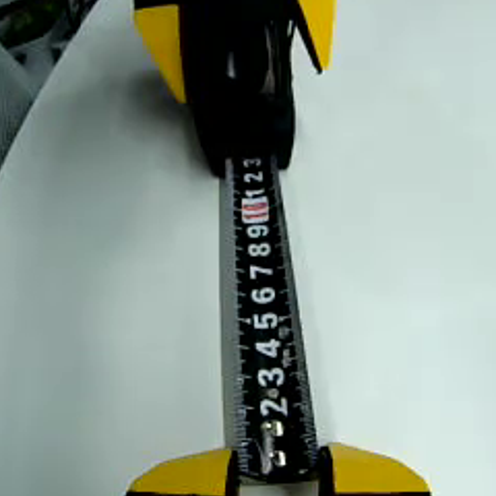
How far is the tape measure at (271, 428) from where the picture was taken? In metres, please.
0.12

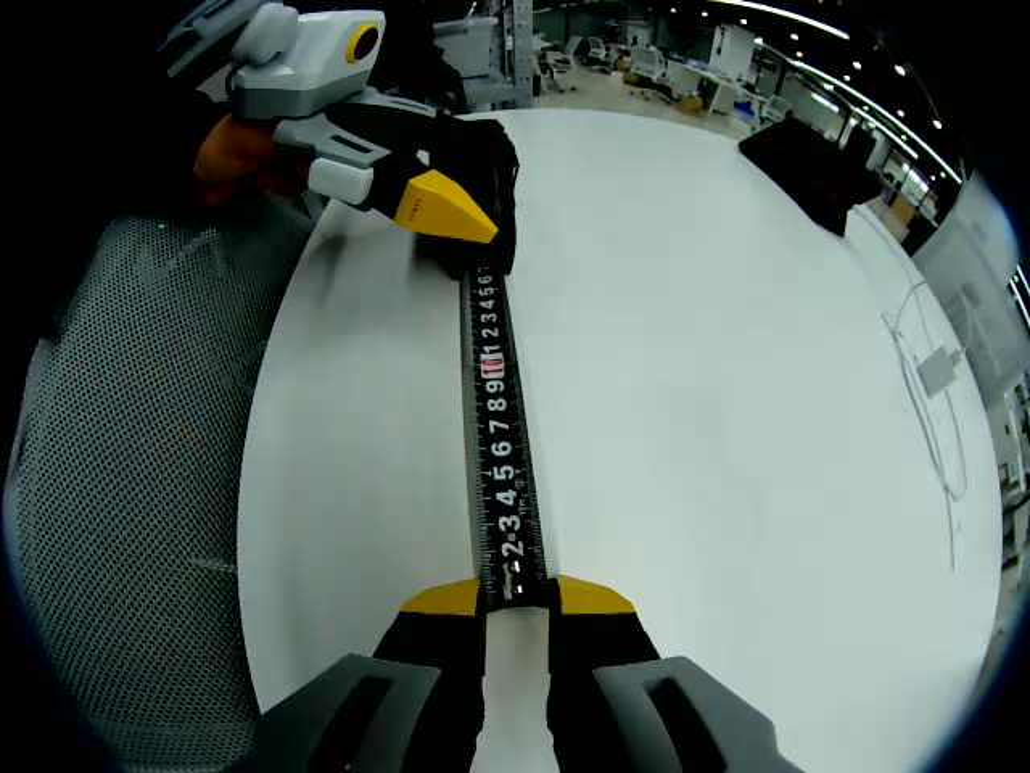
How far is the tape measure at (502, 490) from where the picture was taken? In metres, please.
0.12

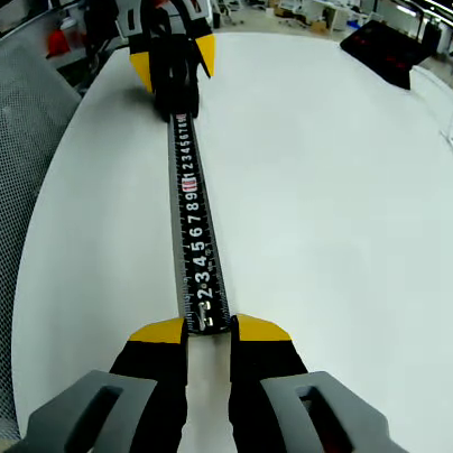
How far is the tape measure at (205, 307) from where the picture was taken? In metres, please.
0.12

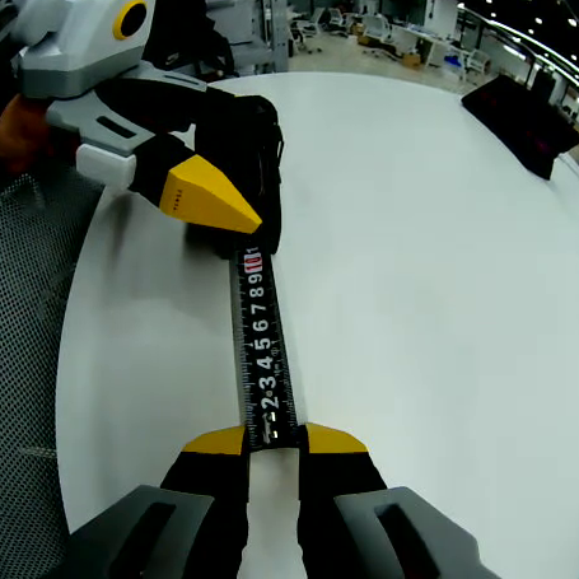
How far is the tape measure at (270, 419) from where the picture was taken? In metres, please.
0.11

